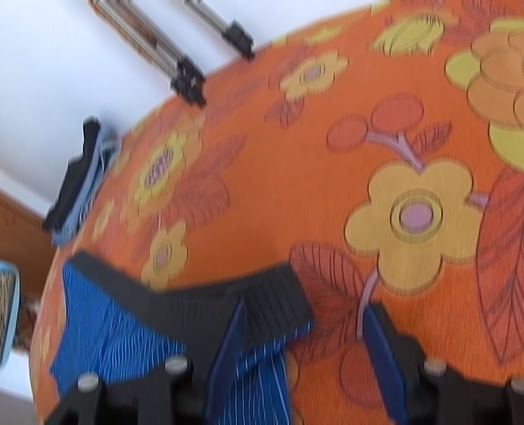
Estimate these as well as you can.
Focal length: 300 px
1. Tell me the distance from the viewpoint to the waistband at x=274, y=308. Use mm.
132 millimeters
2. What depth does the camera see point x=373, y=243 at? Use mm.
136 millimeters
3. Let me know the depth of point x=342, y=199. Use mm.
161 millimeters
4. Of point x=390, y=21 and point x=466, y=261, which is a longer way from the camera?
Point x=390, y=21
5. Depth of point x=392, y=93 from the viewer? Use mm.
177 millimeters
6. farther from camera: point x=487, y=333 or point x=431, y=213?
Point x=431, y=213
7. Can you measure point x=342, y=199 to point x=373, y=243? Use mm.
35 millimeters
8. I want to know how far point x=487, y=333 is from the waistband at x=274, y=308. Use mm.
92 millimeters
